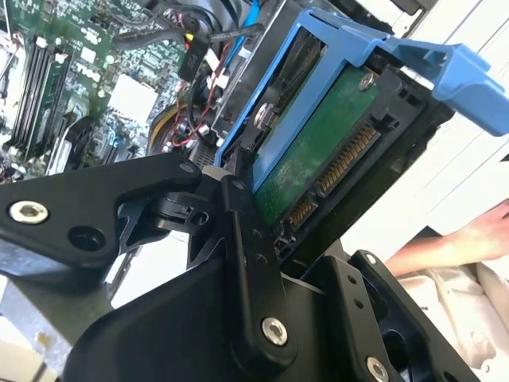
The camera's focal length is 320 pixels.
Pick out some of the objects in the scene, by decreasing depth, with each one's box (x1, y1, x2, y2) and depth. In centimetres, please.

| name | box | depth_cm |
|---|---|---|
| green computer motherboard | [0, 0, 185, 178] | 34.7 |
| black cable connector | [186, 72, 216, 148] | 30.8 |
| black cable connector | [211, 23, 265, 42] | 22.5 |
| black cable connector | [112, 27, 185, 50] | 17.6 |

